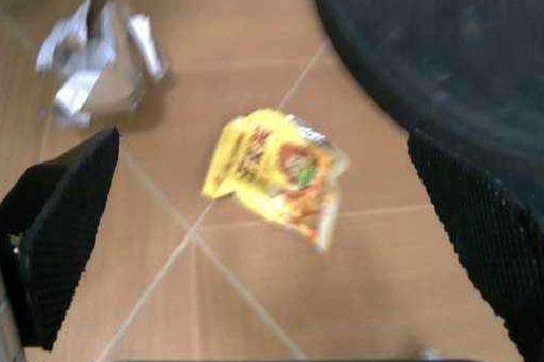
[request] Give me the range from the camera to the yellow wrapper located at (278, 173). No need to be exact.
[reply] 13 in
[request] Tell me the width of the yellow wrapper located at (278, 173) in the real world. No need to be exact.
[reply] 5 in
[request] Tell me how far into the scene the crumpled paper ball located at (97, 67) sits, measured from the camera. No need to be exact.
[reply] 12 in
